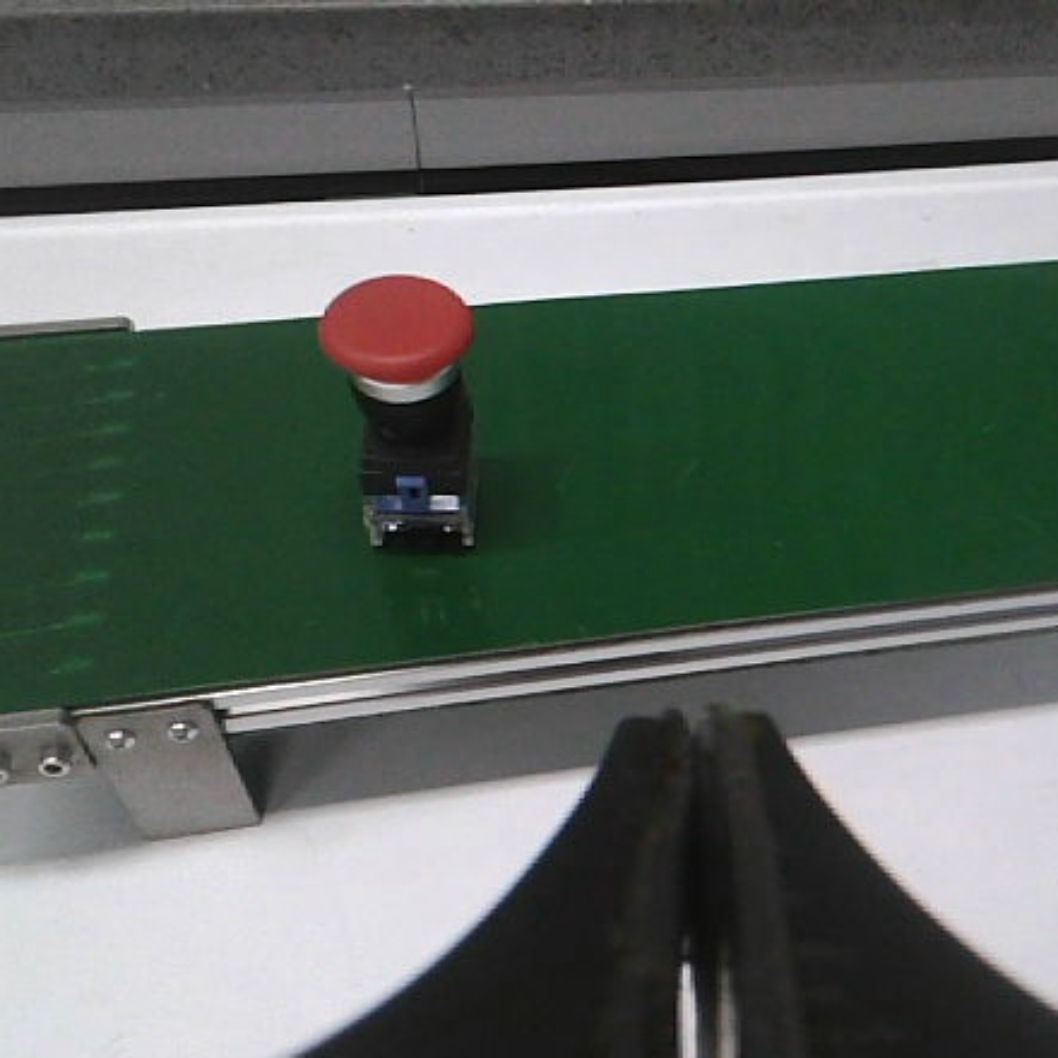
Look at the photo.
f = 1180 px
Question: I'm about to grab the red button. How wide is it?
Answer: Close to 0.037 meters.

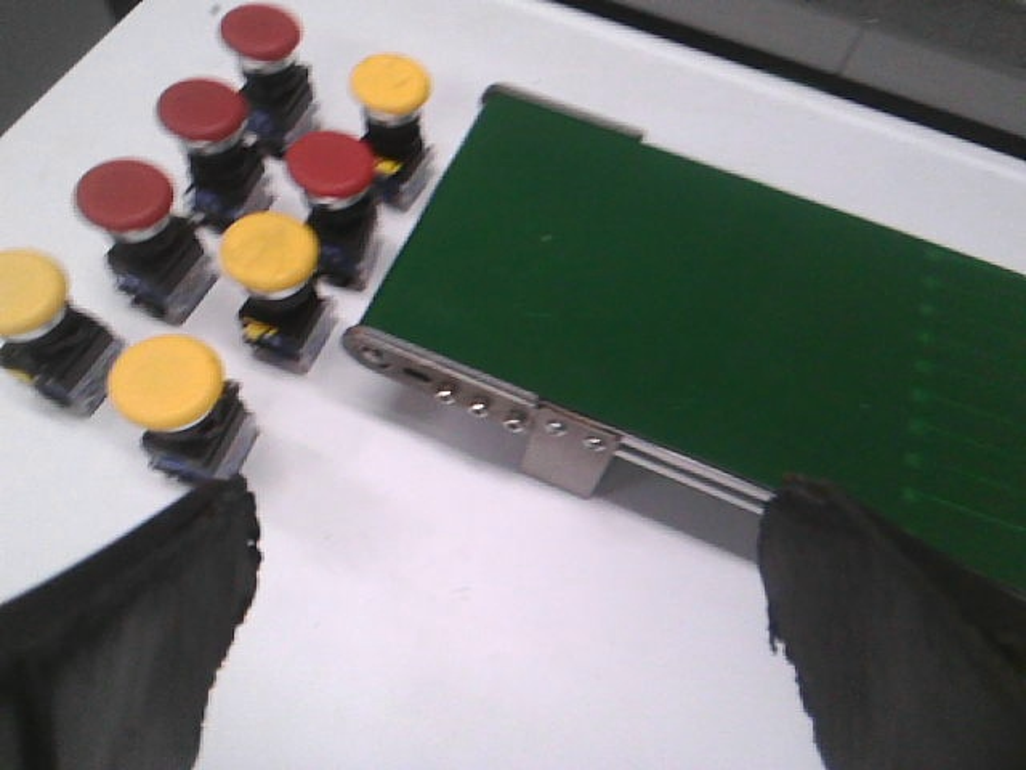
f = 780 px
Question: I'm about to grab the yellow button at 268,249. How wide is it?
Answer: Close to 0.037 meters.

